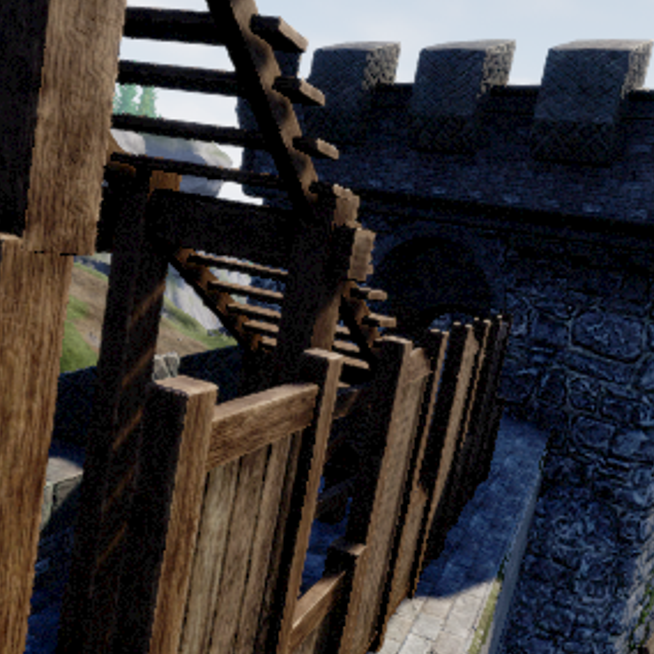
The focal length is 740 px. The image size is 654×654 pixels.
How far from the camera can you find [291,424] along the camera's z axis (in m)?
2.58

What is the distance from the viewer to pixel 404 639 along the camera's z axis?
516cm

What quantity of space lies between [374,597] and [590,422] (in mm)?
9761

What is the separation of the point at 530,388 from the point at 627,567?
11.7 ft

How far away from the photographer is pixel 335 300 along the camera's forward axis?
478 centimetres

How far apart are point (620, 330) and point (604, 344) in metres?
0.36

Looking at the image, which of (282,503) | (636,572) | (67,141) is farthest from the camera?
(636,572)

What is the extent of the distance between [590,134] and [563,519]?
22.0 feet

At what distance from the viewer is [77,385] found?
25.8ft

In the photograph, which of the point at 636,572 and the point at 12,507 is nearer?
the point at 12,507

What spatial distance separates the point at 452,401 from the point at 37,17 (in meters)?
4.15

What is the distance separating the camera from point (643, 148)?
1244cm

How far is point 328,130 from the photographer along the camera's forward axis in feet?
51.4

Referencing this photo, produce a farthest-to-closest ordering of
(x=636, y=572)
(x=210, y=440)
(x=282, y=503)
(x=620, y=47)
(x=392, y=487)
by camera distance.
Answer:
(x=636, y=572)
(x=620, y=47)
(x=392, y=487)
(x=282, y=503)
(x=210, y=440)

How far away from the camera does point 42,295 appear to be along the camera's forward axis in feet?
7.69

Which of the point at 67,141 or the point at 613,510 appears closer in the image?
the point at 67,141

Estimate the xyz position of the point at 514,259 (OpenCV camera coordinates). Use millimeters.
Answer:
(3568, -1252, 14158)

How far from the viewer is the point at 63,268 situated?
2.42 metres

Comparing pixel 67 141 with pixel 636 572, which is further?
pixel 636 572

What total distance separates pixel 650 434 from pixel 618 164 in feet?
15.2

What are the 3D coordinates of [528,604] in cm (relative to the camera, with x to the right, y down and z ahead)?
(369, 511, 1333)

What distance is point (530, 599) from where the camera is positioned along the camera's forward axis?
13307 millimetres

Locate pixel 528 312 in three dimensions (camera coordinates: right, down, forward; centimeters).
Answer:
(379, -24, 1398)
